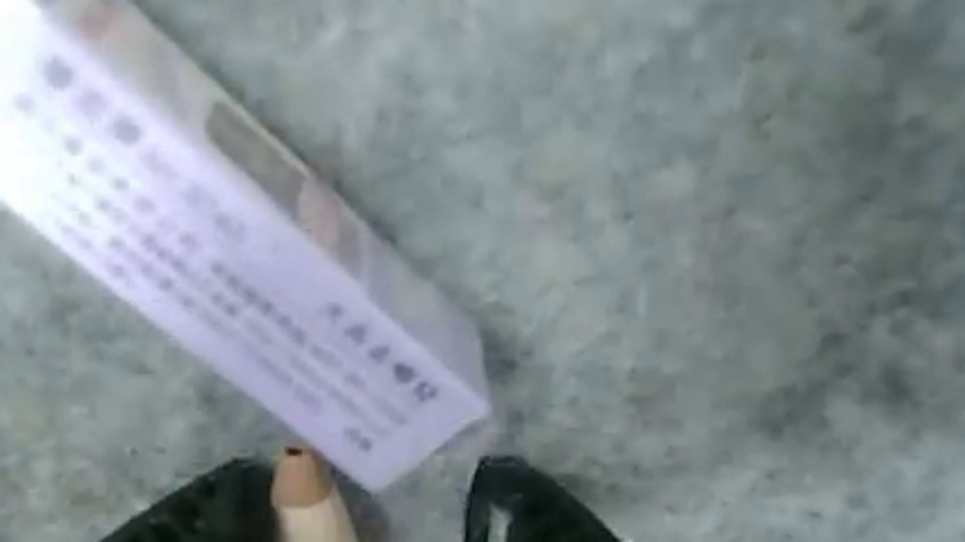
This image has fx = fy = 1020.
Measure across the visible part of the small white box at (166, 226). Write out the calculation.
Physical size: about 2.2 cm
Edges: (111, 290), (257, 122)
Size in pixels = sqrt((257 - 111)^2 + (290 - 122)^2) = 223 px
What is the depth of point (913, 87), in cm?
10.0
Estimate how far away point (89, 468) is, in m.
0.131
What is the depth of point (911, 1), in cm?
9.5
